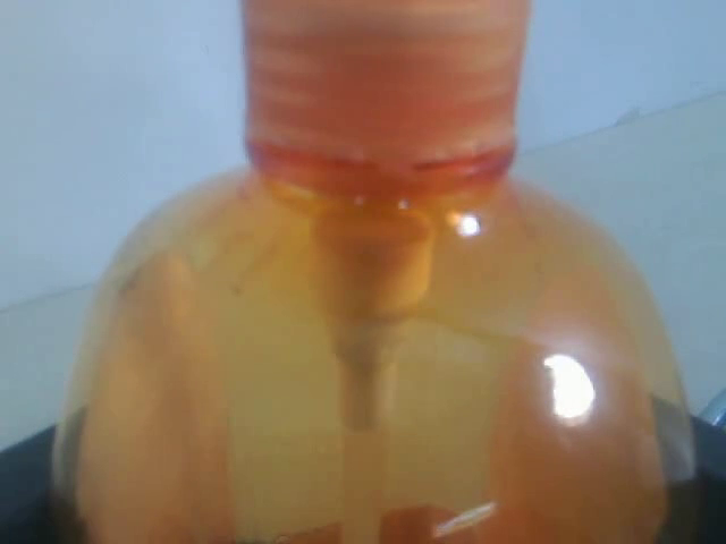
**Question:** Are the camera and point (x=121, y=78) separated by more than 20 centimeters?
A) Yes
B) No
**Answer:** A

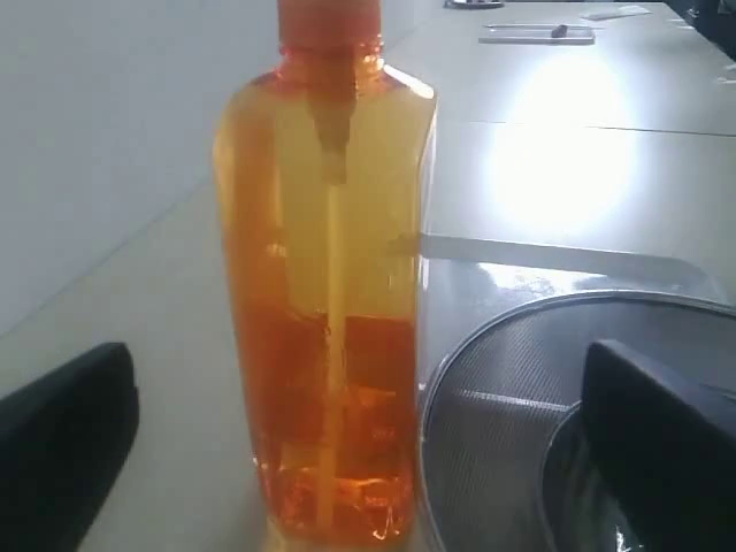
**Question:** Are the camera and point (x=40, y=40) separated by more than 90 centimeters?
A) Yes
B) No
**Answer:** B

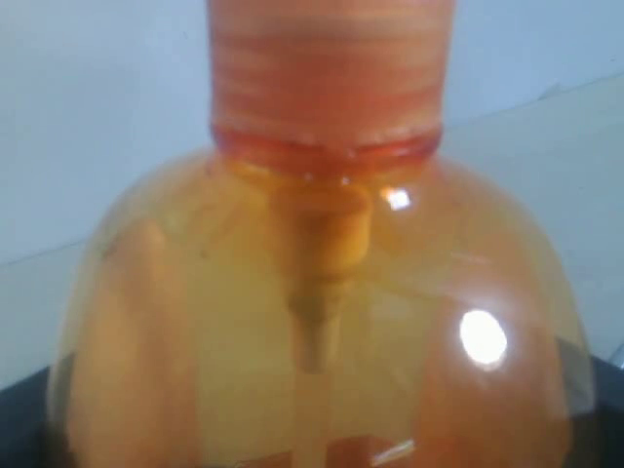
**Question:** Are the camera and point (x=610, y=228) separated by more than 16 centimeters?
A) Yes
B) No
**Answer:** A

